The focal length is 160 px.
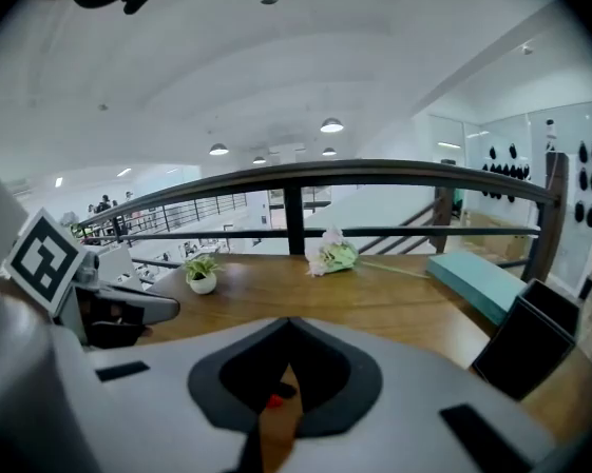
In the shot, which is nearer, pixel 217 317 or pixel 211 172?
pixel 217 317

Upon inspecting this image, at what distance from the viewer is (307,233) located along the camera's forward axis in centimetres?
56.8

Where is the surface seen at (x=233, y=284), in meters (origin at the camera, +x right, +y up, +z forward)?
(-0.152, -0.120, 0.364)

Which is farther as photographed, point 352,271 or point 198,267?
point 352,271

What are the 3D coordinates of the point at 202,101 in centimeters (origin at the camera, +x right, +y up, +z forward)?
(-216.1, 318.5, 270.2)

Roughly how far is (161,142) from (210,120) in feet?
4.598

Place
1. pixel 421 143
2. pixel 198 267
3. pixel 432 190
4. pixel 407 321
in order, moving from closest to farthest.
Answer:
pixel 407 321 → pixel 198 267 → pixel 432 190 → pixel 421 143

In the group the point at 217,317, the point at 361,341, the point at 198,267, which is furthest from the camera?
the point at 198,267

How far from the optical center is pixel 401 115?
233.6 centimetres

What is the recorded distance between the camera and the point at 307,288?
0.340 m

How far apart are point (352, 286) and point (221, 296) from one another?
0.293m

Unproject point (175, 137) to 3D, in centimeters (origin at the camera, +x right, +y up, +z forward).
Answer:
(-308.7, 259.4, 309.7)

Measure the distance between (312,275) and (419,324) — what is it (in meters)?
0.247

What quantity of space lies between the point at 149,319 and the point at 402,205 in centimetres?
234.6

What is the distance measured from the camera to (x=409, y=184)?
1.467 feet

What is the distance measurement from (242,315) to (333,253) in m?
0.241

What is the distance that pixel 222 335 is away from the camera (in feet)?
0.235

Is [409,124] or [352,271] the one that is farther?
[409,124]

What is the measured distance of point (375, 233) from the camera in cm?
52.8

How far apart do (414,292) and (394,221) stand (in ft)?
6.245

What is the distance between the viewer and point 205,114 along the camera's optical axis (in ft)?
10.410

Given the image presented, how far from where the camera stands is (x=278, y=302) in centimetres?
29.9

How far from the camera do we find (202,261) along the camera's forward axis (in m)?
0.321
